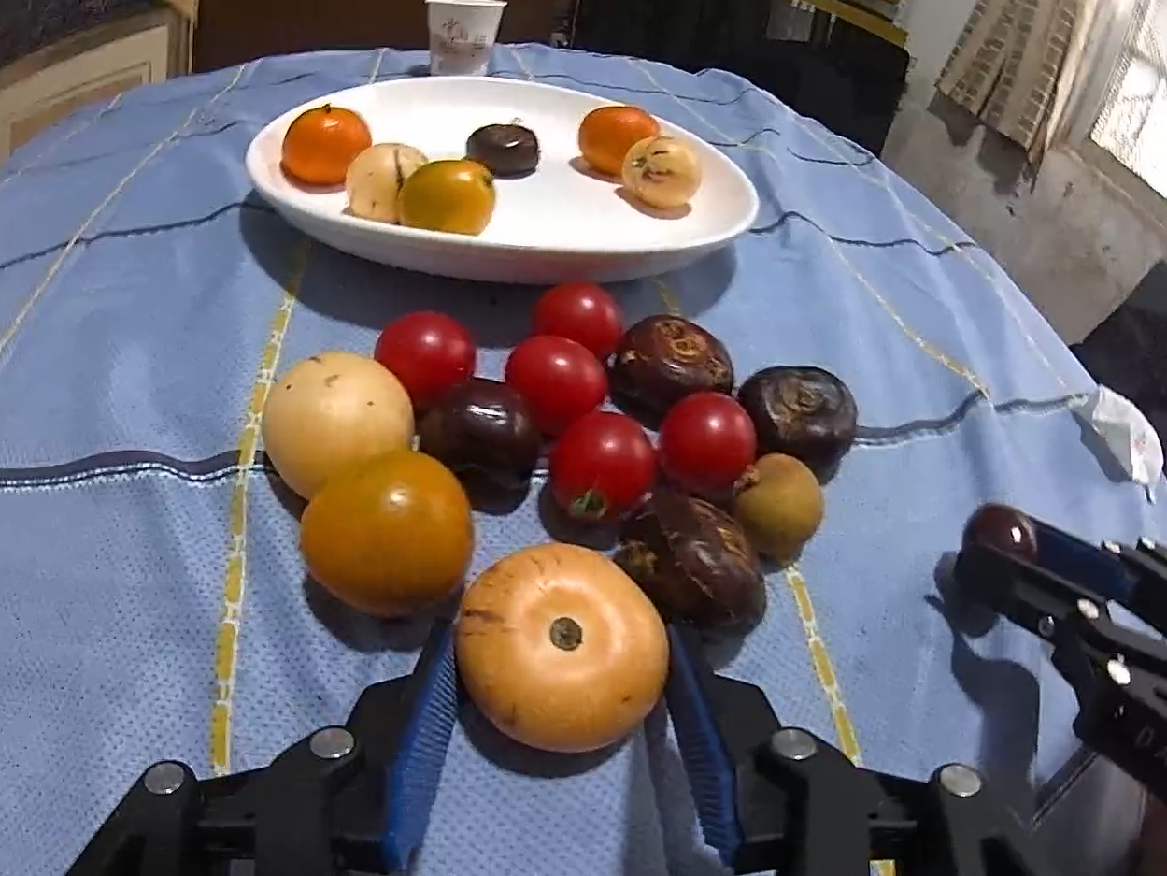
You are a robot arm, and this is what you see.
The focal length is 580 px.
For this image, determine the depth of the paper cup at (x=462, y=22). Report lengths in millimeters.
It's roughly 379 mm from the lens.

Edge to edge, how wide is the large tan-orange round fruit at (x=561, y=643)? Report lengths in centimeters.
About 4.0 cm, judging by the image.

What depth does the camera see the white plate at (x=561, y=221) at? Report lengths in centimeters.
Around 25.3 cm.

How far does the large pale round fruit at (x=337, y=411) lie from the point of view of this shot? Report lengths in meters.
I'd estimate 0.132 m.

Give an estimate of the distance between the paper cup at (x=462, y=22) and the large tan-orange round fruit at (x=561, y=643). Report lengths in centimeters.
My estimate is 53.0 cm.

